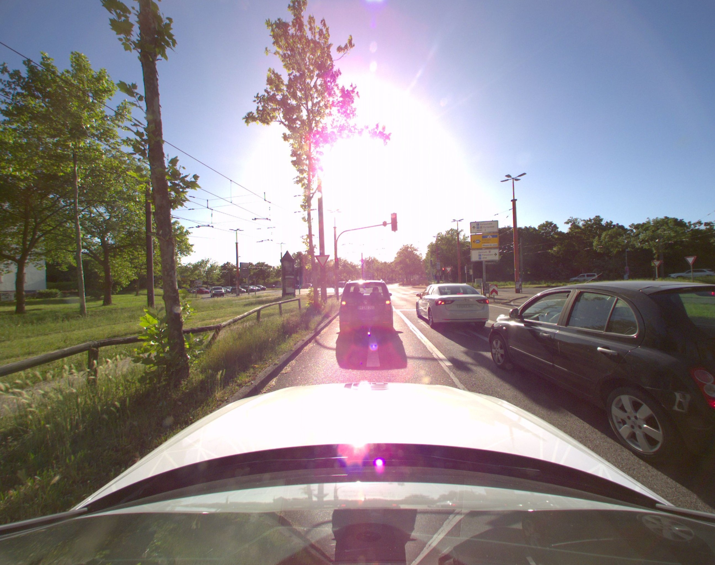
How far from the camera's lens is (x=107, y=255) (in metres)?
27.0

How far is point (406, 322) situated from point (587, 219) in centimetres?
7507

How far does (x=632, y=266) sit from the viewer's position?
182 feet

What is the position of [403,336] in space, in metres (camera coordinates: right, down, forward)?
(1.16, 1.56, 7.60)

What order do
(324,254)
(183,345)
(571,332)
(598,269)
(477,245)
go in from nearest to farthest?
(571,332)
(183,345)
(324,254)
(477,245)
(598,269)

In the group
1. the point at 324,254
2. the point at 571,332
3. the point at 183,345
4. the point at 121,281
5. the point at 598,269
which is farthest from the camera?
the point at 598,269

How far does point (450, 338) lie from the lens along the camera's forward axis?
7.13 metres

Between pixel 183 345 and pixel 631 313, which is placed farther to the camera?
pixel 183 345

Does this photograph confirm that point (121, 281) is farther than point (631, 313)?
Yes

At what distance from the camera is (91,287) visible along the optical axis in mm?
35166

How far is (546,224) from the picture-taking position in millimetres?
66405

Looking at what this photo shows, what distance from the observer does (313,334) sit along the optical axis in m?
7.40

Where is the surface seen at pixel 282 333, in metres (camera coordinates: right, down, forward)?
(-2.17, 1.41, 7.23)

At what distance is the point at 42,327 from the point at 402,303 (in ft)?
57.4

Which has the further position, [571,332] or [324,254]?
[324,254]

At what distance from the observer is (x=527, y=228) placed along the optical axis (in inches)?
2491

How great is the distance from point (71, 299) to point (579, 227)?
91939 millimetres

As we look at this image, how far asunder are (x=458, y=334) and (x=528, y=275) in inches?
2725

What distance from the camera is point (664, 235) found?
30.4m

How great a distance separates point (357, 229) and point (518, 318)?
14.6 metres

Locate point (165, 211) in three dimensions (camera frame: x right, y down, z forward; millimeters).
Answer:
(-2656, -928, 3615)

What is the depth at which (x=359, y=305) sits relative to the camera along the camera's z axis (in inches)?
320

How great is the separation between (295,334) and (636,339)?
6.39m
